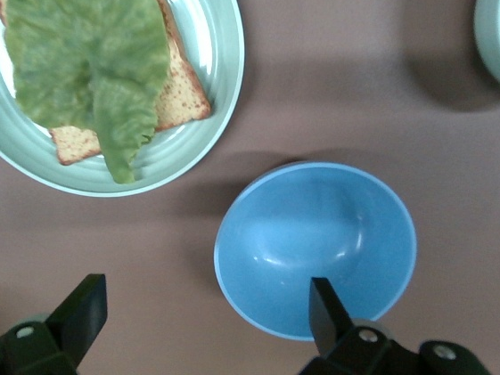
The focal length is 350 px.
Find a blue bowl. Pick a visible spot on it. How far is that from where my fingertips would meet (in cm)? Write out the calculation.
Where the fingertips would meet: pixel (208, 295), depth ≈ 16.4 cm
Blue bowl: pixel (311, 219), depth ≈ 27.8 cm
Ahead = object depth − fingertip depth = 27.8 − 16.4 = 11.4 cm
Right of the fingertips ≈ 7.6 cm
Down from the fingertips ≈ -1.8 cm
Distance = √(ahead² + right² + down²) = √(11.4² + 7.6² + (-1.8)²) = 13.8 cm
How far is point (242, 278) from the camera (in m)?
0.26
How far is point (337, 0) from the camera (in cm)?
23.8
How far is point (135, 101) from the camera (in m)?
0.22
